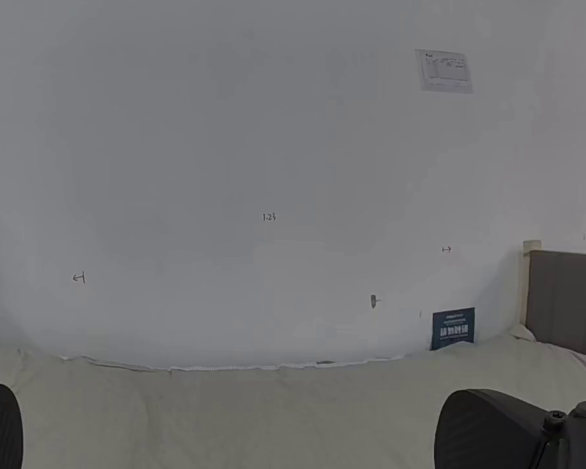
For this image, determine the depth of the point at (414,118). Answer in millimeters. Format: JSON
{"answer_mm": 1211}
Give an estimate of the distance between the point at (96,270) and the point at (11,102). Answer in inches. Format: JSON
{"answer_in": 28.6}
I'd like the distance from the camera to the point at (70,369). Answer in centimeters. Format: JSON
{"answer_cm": 89.9}
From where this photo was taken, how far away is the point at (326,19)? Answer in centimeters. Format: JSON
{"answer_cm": 116.1}
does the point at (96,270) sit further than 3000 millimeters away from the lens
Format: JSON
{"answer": false}
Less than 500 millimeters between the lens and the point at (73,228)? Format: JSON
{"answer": false}
